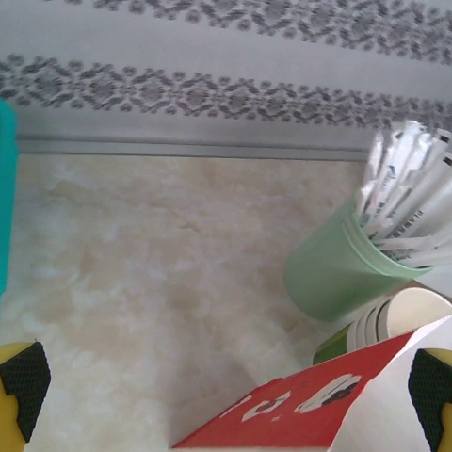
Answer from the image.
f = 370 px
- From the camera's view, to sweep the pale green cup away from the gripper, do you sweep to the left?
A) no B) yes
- A
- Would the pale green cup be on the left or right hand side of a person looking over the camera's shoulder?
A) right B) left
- A
